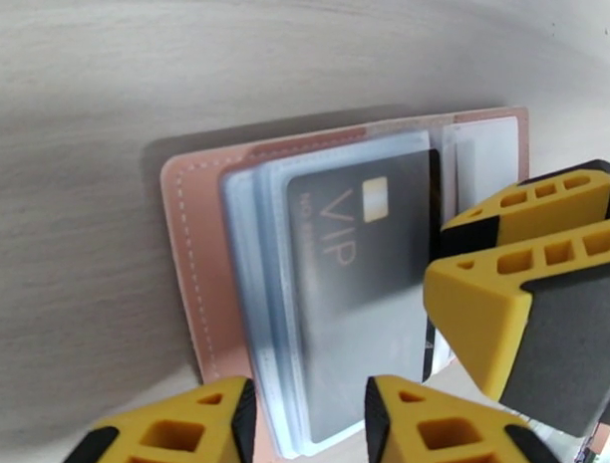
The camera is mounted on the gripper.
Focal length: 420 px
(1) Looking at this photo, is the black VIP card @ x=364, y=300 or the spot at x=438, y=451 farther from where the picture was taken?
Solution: the black VIP card @ x=364, y=300
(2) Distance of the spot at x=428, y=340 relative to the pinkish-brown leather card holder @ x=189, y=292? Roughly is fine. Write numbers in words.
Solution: three inches
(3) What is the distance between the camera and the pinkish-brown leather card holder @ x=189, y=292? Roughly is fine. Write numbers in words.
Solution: four inches
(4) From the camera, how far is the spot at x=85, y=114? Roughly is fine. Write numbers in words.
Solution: three inches
